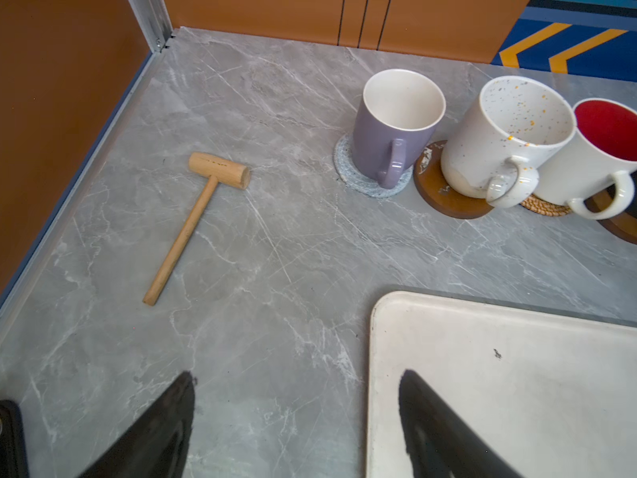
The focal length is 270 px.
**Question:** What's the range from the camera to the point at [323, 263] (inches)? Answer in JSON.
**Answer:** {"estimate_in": 12.0}

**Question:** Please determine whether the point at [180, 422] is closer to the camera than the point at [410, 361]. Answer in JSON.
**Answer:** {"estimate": true}

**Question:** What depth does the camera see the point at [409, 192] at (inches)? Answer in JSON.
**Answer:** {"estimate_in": 13.9}

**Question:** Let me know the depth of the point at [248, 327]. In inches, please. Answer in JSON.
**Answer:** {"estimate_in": 10.6}

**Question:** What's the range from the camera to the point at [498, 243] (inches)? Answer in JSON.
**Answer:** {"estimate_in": 13.1}

